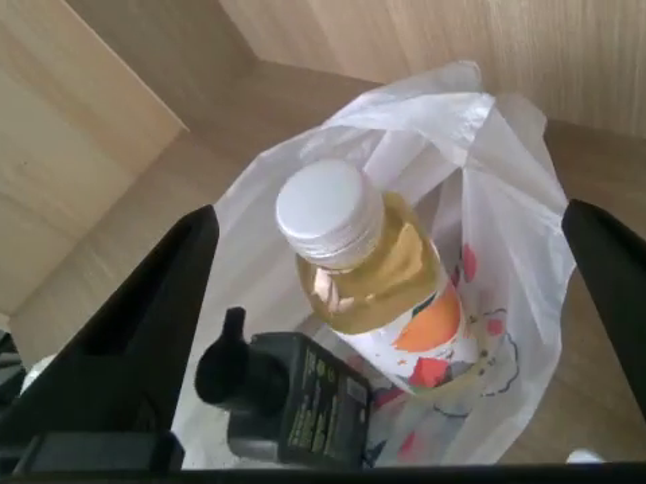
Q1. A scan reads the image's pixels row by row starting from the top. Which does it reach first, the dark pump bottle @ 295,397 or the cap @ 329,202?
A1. the cap

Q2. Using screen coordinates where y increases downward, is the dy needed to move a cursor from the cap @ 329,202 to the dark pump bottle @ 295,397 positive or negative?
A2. positive

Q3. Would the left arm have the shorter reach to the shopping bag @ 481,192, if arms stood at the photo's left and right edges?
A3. no

